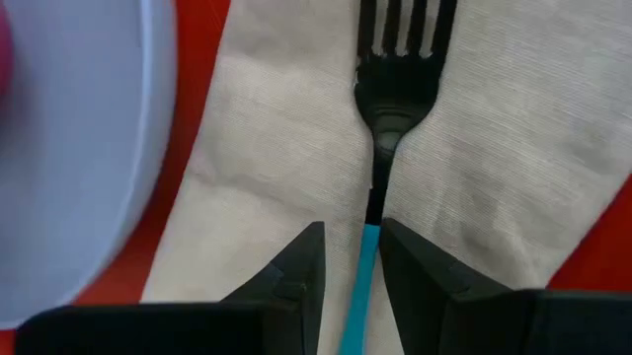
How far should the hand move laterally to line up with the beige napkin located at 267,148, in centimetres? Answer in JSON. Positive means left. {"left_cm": 2.8}
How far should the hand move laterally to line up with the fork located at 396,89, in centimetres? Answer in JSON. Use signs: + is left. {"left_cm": -1.0}
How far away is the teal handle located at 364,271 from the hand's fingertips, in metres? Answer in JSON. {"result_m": 0.013}
